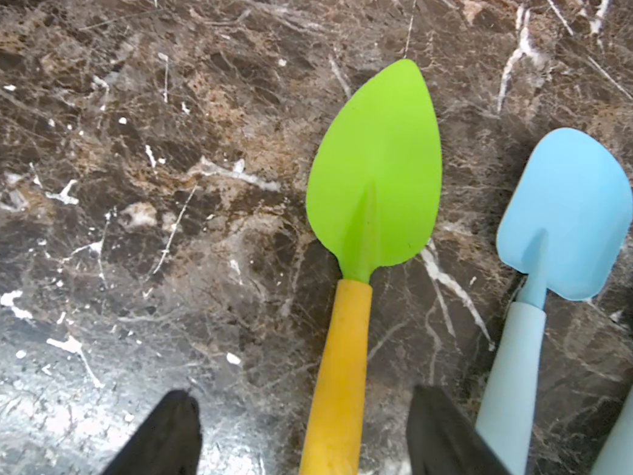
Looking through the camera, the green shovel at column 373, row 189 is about 217 millimeters away.
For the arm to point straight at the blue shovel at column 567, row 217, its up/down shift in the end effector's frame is 32 millimeters down.
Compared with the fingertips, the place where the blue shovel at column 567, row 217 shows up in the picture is higher.
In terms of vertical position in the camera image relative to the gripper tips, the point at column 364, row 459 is further down.
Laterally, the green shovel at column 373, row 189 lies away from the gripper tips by 35 millimeters right.
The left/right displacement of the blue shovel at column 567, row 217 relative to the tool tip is 145 millimeters right.
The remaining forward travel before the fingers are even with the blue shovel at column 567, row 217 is 132 millimeters.
